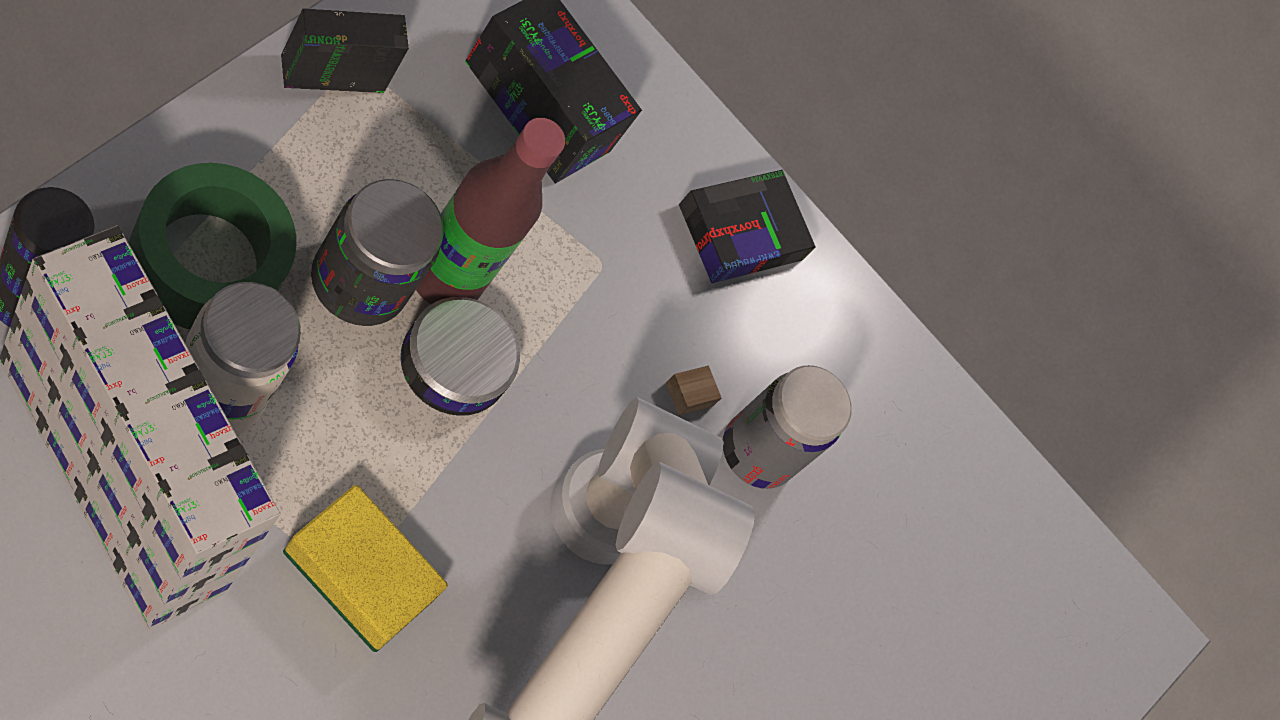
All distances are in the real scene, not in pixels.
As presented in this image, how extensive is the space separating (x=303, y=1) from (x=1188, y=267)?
126.8 cm

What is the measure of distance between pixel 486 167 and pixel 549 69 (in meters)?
0.18

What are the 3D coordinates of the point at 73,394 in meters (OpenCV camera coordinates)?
(-0.371, 0.023, 1.581)

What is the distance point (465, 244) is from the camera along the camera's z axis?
68.43 inches

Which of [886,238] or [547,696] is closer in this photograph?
[547,696]

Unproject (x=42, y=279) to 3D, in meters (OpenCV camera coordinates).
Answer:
(-0.381, -0.051, 1.541)

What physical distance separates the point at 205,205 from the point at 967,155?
1.70 m

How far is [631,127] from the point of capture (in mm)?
1954

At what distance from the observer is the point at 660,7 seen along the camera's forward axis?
318.8cm

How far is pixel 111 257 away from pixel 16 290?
4.80 inches

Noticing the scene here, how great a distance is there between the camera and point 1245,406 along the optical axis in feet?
10.78

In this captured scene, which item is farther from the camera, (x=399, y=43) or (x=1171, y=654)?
(x=1171, y=654)

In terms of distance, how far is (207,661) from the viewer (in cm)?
166.1

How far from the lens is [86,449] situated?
1.60m

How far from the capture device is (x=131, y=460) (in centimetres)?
153.7

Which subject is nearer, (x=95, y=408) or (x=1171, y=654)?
(x=95, y=408)

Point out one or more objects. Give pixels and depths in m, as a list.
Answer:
- jar [245,348]: 1.620 m

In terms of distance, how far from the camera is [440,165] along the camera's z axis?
187.6 centimetres
